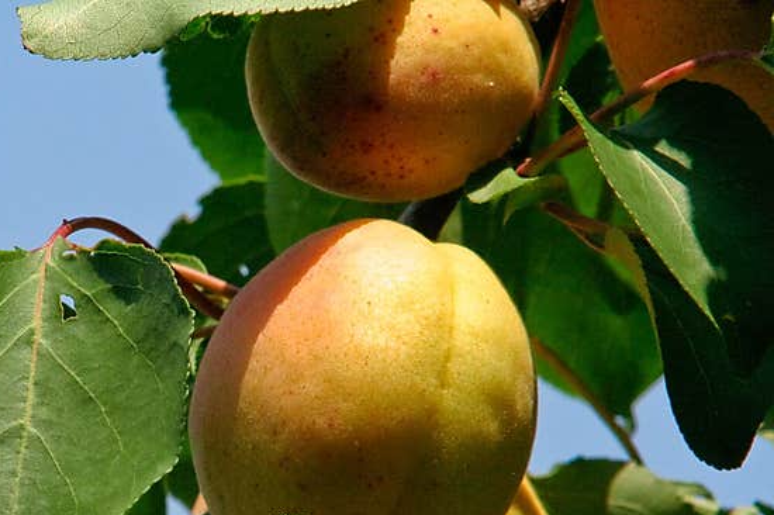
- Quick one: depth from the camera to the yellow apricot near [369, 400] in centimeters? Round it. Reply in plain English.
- Maybe 31 centimetres.
